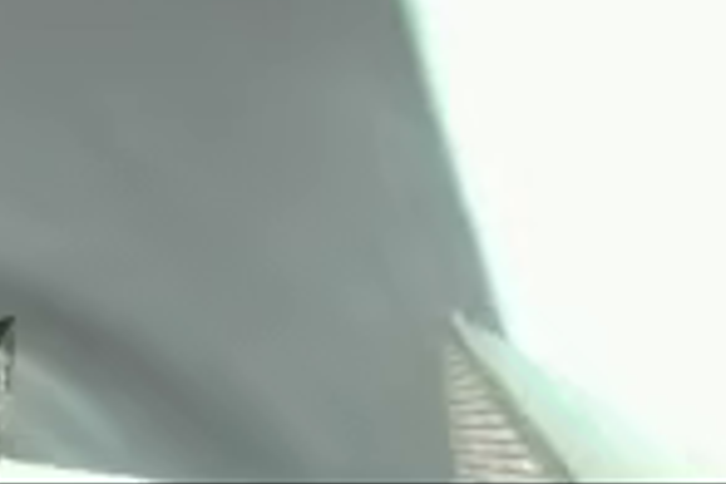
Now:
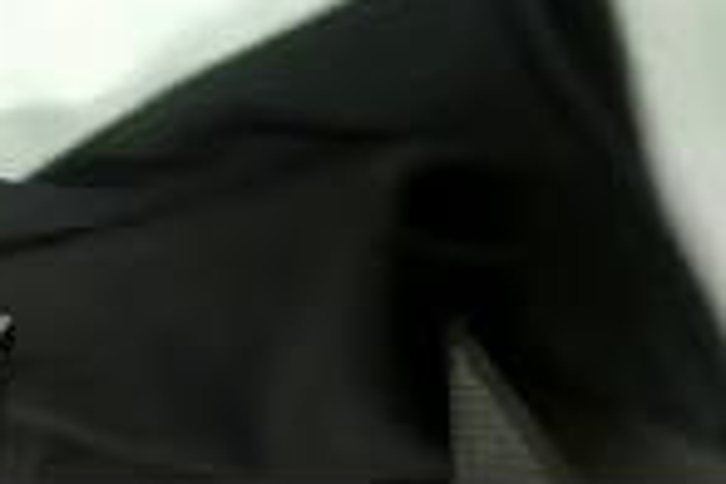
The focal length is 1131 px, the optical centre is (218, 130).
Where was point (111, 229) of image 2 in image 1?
out of view
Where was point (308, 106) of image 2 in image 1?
out of view
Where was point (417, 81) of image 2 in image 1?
out of view
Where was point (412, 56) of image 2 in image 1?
out of view
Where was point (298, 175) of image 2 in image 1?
out of view
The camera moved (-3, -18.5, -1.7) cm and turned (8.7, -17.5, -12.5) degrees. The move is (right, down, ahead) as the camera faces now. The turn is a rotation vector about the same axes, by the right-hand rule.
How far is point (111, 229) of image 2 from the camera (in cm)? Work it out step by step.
Match in image 1: out of view, so can't triangulate
Depth ≈ 26.4 cm
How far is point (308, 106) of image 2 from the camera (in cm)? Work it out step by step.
Match in image 1: out of view, so can't triangulate
Depth ≈ 21.7 cm
